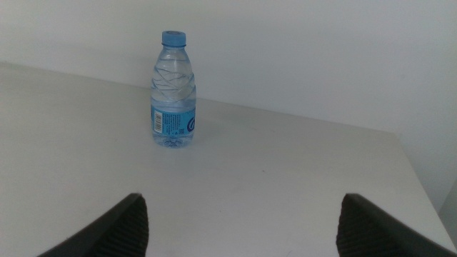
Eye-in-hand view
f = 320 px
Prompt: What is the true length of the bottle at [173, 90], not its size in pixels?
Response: 0.164 meters.

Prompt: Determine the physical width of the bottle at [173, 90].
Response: 0.060 meters.

